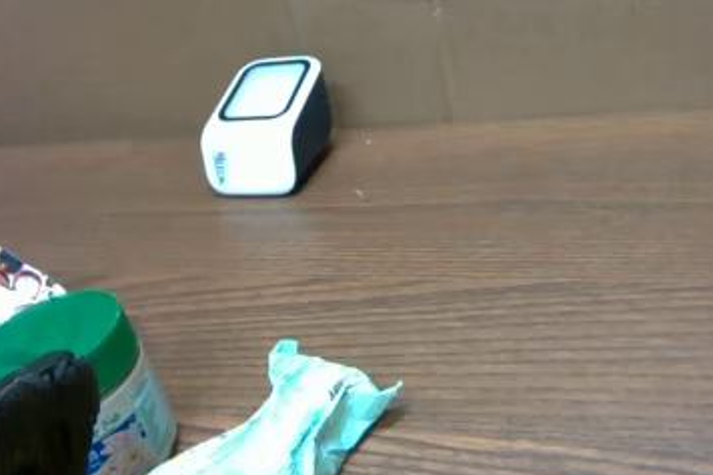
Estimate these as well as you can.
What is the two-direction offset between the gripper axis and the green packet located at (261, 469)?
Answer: Left: 2.9 inches, down: 6.6 inches
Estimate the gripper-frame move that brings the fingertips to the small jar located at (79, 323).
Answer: Left: 6.5 inches, down: 5.0 inches, forward: 6.5 inches
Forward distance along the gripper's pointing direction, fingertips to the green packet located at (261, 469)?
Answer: 4.8 inches
